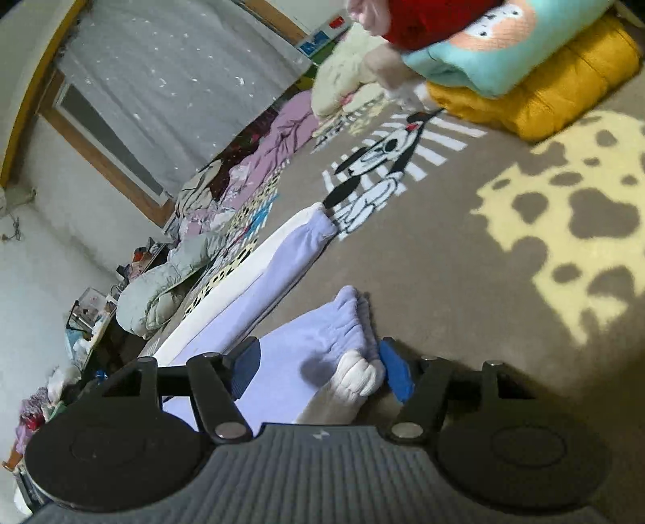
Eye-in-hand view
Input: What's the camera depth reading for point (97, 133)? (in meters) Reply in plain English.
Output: Maybe 1.50 m.
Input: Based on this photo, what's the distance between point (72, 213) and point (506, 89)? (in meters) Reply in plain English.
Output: Roughly 2.68 m.
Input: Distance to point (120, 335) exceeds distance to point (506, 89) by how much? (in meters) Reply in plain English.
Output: 1.34 m more distance.
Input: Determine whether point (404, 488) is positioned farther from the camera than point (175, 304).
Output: No.
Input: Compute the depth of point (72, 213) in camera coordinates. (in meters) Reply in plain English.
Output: Estimated at 1.77 m.
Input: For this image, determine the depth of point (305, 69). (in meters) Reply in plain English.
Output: About 1.34 m from the camera.
